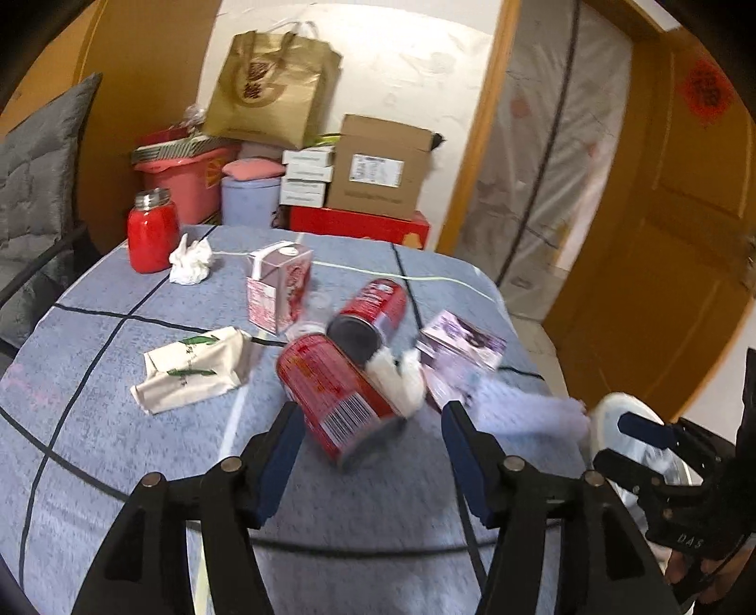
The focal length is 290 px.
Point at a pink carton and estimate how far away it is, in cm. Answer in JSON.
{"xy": [279, 288], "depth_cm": 22.8}
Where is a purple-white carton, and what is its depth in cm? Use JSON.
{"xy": [459, 347], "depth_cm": 23.7}
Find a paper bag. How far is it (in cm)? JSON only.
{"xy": [272, 90], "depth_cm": 48.3}
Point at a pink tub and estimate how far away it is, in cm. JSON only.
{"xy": [188, 181], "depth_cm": 56.0}
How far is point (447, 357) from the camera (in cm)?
24.3
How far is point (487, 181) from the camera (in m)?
1.079
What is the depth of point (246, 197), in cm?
67.6
